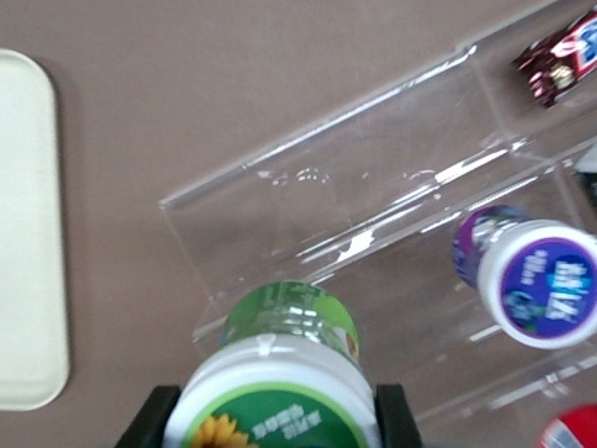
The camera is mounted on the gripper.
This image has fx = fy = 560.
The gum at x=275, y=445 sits 13.2cm from the camera.
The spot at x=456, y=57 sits 38.6cm from the camera.
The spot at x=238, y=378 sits 13.1cm from the camera.
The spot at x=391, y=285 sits 41.1cm from the camera.
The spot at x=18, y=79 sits 40.7cm from the camera.
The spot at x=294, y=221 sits 41.1cm from the camera.
